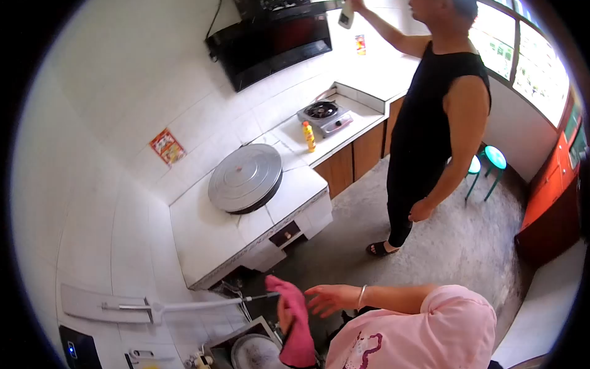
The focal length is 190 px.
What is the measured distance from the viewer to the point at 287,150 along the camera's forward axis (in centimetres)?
141.3

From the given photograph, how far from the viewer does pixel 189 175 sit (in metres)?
1.49

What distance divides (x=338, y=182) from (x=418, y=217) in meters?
1.05

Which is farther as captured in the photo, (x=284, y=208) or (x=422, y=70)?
(x=284, y=208)

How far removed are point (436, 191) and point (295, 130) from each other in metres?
1.22

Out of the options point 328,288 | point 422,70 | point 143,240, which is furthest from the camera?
point 143,240

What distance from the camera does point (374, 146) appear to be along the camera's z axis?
1.62m

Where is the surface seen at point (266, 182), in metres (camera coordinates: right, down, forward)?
(-0.173, -0.014, 1.156)

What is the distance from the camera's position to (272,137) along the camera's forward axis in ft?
5.09

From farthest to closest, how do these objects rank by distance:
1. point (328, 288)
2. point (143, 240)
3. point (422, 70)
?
1. point (143, 240)
2. point (422, 70)
3. point (328, 288)

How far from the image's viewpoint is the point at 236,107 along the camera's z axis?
1.29 meters

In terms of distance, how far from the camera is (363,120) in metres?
1.35

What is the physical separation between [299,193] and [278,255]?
65.2 cm

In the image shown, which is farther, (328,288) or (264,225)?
(264,225)

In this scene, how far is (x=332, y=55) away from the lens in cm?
158.9

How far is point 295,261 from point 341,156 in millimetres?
1042

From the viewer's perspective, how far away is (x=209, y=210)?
1193 millimetres

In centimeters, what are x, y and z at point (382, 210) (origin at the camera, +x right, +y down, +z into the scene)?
(77.0, 22.1, 153.9)

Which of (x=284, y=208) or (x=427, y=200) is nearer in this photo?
(x=427, y=200)

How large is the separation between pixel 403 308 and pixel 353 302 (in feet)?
0.44

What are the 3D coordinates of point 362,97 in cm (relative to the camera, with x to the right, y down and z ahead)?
(55.9, -74.7, 142.5)

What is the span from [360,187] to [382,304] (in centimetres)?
149.3

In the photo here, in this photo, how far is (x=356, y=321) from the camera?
404 mm
